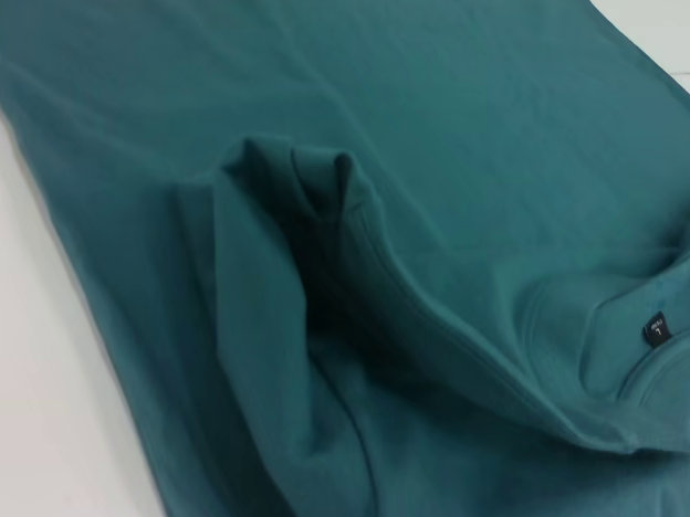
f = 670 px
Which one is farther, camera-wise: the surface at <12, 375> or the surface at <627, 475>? The surface at <627, 475> sits farther back.
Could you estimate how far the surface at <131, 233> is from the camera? Somewhere near 27.4 cm.
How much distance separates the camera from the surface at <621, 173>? Roughly 44.8 cm.
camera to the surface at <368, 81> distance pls 41.4 cm, roughly.
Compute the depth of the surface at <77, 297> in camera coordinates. Depth: 24.7 cm.
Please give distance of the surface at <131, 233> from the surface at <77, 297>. Looks like 3.8 cm.
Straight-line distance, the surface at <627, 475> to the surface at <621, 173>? Roughly 22.9 cm.
